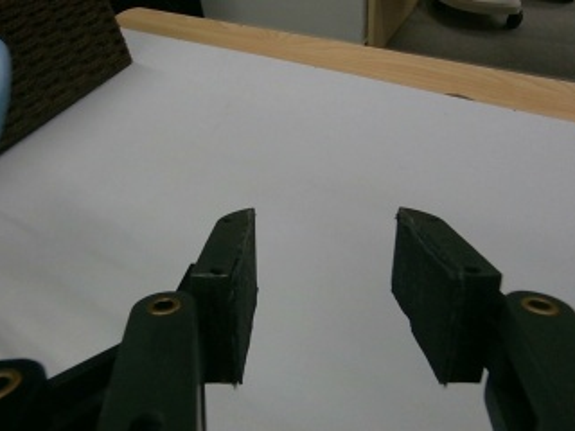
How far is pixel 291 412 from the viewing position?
20.5 cm

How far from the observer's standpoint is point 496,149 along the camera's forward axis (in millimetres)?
308

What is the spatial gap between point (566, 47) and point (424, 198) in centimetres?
153.0

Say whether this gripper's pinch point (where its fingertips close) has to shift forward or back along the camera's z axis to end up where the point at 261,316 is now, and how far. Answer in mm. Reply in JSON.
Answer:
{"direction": "forward", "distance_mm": 129}

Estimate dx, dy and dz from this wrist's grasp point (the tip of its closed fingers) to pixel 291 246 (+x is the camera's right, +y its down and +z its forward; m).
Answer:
(-0.007, 0.015, 0.160)

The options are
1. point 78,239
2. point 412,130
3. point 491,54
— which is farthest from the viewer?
point 491,54

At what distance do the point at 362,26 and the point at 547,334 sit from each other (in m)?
1.52

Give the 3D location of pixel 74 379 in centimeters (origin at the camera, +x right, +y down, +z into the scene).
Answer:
(-3.5, 2.7, 6.4)

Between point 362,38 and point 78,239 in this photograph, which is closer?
point 78,239

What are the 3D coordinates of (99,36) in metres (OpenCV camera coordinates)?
(-0.204, -0.195, 0.424)

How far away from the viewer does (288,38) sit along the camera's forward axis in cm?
50.2

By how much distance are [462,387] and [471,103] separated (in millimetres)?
253

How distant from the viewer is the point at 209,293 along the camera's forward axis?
74 millimetres

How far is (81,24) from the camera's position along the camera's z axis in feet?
1.32

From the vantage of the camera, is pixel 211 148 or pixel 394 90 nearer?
pixel 211 148

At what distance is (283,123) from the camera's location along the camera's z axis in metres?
0.36

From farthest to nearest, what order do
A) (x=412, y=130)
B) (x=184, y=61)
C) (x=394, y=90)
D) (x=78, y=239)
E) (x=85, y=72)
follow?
(x=184, y=61), (x=85, y=72), (x=394, y=90), (x=412, y=130), (x=78, y=239)

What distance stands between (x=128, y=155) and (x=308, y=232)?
0.627 ft

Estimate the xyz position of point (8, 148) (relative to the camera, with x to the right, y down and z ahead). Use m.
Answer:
(-0.274, -0.066, 0.383)

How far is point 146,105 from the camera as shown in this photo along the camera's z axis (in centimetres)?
40.8

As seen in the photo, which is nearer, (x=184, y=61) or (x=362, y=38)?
(x=184, y=61)

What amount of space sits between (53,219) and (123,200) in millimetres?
58

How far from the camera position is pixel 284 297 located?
248 mm

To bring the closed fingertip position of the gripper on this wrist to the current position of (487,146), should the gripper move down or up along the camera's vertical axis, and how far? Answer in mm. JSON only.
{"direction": "up", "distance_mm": 62}

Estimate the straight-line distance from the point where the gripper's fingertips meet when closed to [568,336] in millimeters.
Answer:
63

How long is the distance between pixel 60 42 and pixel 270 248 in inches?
12.40

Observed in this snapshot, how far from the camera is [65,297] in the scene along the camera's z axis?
0.880 feet
